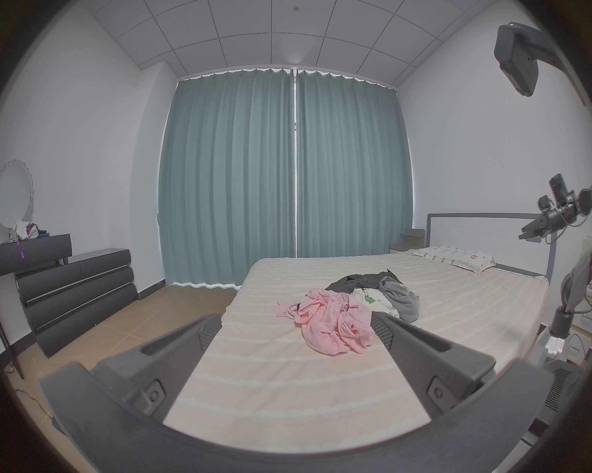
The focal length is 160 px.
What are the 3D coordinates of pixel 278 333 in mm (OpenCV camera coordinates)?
(-52, 307, 456)

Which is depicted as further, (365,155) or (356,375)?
(365,155)

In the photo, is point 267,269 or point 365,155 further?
point 365,155

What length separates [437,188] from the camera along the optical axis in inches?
56.47

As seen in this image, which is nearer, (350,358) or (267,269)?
(350,358)

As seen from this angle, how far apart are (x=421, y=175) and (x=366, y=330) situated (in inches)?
87.31

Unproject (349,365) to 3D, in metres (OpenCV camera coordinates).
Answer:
(0.133, 0.316, 0.315)

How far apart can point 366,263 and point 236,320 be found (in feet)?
3.639

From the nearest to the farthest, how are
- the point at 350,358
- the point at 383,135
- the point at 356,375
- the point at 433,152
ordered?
the point at 356,375 → the point at 350,358 → the point at 433,152 → the point at 383,135

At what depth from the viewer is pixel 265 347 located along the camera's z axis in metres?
0.392

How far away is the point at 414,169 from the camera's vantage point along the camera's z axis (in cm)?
177.3

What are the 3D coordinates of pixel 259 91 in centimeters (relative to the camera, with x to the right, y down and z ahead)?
(-44.6, -181.8, 154.8)

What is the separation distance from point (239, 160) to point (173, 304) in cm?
167.1

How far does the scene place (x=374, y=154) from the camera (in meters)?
1.752

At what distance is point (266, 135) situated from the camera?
63.55 inches

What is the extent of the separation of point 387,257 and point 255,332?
1393mm

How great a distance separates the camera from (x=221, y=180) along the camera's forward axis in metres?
1.628

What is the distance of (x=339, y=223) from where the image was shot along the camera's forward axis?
1.781 m

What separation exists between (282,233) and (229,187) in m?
0.778

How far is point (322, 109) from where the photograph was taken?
5.383 feet

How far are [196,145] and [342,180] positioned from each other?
1.778 meters

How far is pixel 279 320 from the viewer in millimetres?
529

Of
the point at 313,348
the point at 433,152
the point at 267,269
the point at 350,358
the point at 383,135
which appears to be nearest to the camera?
the point at 350,358
